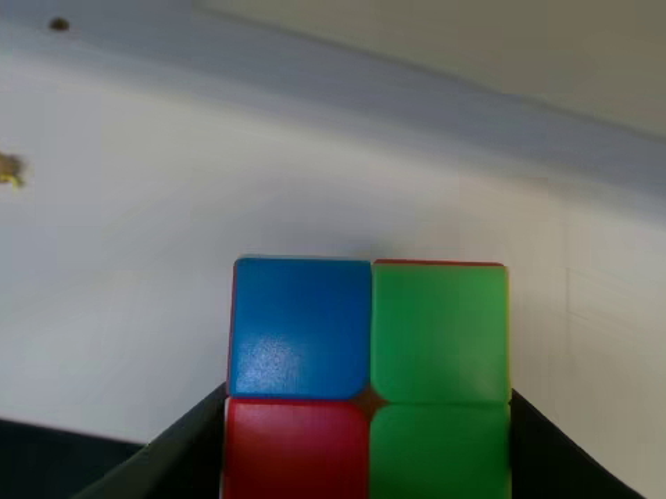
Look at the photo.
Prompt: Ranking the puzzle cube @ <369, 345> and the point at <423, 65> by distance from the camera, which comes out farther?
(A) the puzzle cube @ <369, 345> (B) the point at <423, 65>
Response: (B) the point at <423, 65>

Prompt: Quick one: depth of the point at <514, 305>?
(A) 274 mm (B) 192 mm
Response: (B) 192 mm

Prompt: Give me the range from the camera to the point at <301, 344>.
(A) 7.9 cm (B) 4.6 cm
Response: (A) 7.9 cm

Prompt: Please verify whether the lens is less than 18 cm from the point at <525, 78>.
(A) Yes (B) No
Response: (B) No

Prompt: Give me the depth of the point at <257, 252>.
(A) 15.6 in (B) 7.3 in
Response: (B) 7.3 in

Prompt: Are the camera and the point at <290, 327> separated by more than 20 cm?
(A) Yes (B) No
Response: (B) No

